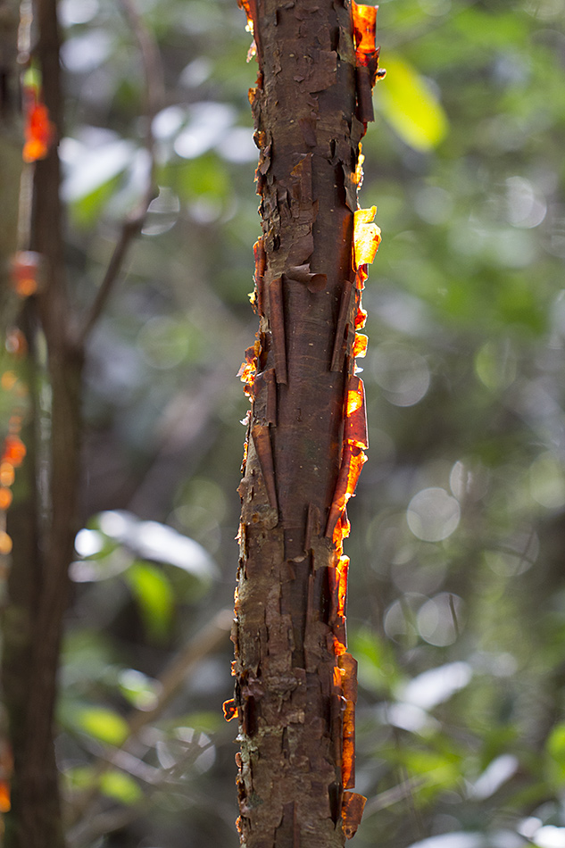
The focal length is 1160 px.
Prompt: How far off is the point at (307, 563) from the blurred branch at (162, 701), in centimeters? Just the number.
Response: 56.0

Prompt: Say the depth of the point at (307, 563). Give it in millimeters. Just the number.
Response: 674

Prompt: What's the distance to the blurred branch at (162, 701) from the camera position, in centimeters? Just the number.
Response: 117.9

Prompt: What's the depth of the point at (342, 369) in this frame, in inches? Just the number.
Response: 26.9

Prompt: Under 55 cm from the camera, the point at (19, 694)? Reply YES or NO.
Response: NO

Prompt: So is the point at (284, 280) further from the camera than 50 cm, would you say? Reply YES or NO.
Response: YES

